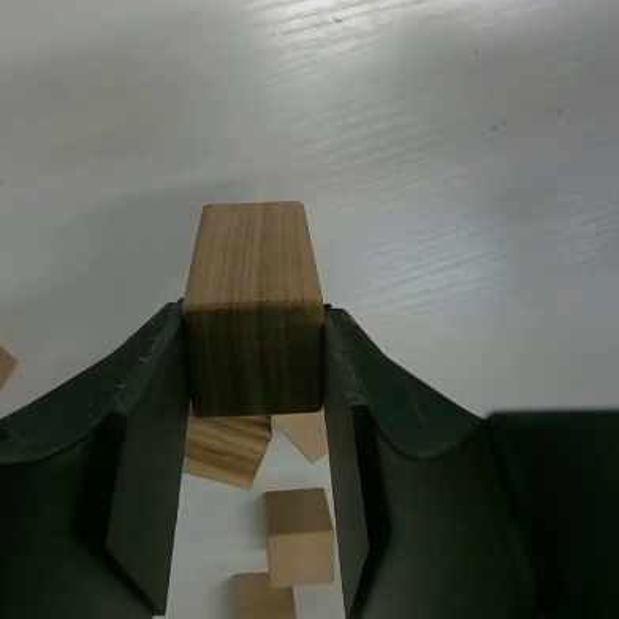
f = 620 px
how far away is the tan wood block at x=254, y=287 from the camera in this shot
13.7 cm.
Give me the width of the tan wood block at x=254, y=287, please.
3.0 cm.
